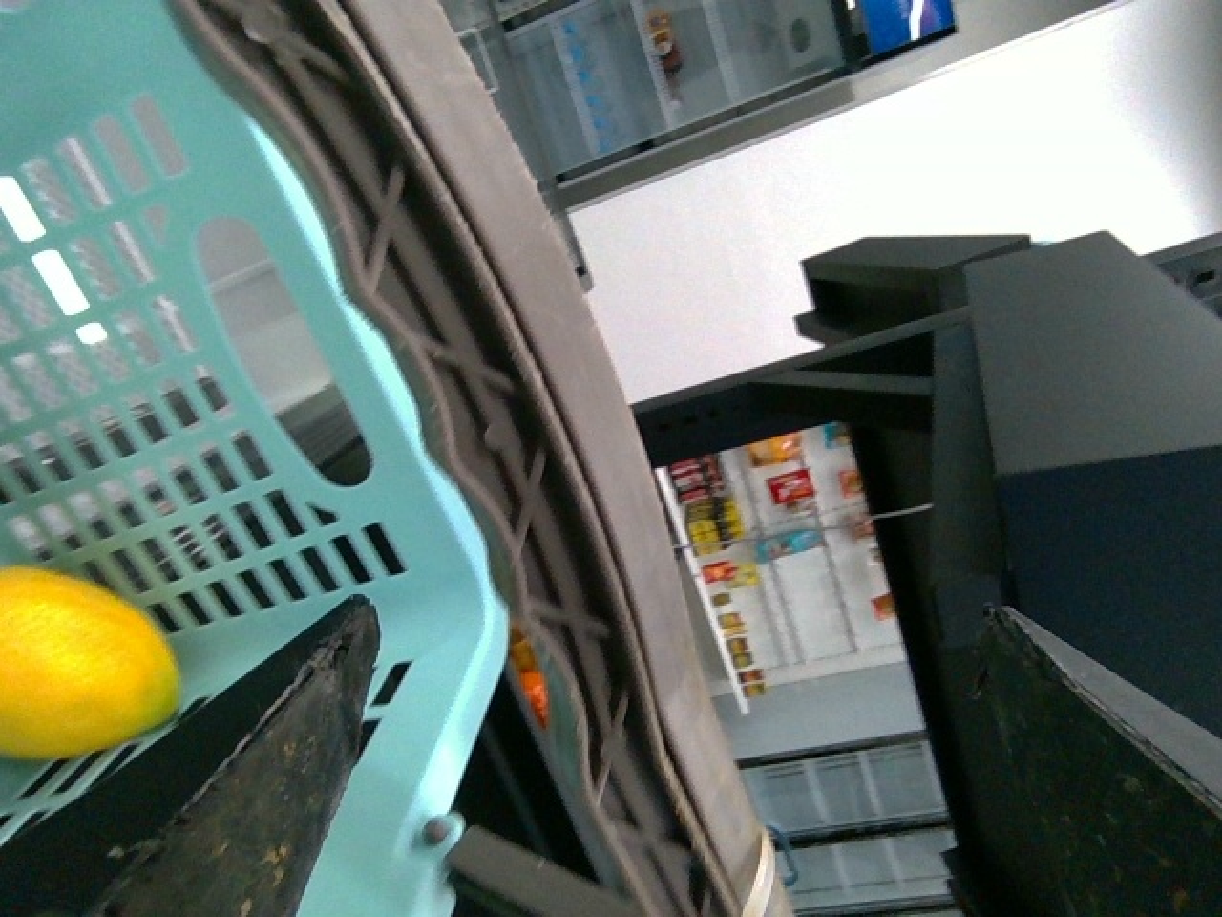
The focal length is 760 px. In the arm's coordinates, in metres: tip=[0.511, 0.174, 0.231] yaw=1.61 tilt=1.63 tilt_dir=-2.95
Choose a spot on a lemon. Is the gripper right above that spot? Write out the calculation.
Lemon: pixel (67, 669)
Going straight down, the gripper lands at: (676, 626)
Offset right in the image ≈ 0.030 m, after correcting for the viewing angle (in raw pixels, the point is left of the landing spot)
Offset up in the image ≈ 0.134 m, after correcting for the viewing angle (in raw pixels, the point is below the landing spot)
Image right, in the arm's axes = (cos(yaw), sin(yaw)) = (cos(1.61), sin(1.61)) = (-0.039, 0.999)
Image up, in the arm's axes = (-sin(yaw), cos(yaw)) = (-0.999, -0.039)
Move = offset right × image right + offset up × image up = 0.030 × (-0.039, 0.999) + 0.134 × (-0.999, -0.039) = (-0.135, 0.025) m
Goal = tip + move = (0.511, 0.174) + (-0.135, 0.025) = (0.376, 0.199) m
Length of the move = √((-0.135)² + 0.025²) = 0.137 m
Lined up (within 0.02 m)? 0.137 ≥ 0.02, so no
